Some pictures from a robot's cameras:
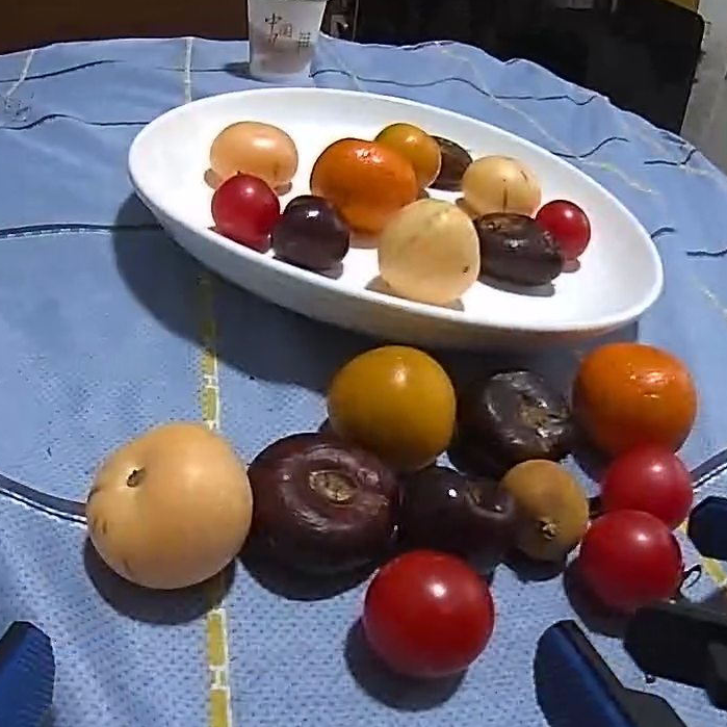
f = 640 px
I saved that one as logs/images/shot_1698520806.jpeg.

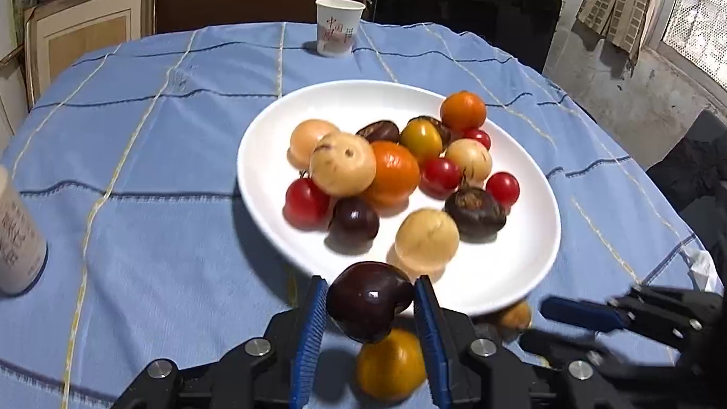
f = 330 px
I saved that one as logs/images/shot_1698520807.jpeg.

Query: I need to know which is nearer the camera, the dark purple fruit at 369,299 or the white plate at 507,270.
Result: The nearer one is the dark purple fruit.
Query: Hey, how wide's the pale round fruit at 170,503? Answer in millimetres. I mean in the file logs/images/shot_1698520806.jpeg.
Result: Approximately 41 mm.
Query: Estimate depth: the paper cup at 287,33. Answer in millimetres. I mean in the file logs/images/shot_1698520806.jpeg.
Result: About 455 mm.
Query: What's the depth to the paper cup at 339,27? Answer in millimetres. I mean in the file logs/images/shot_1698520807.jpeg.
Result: I'd say 419 mm.
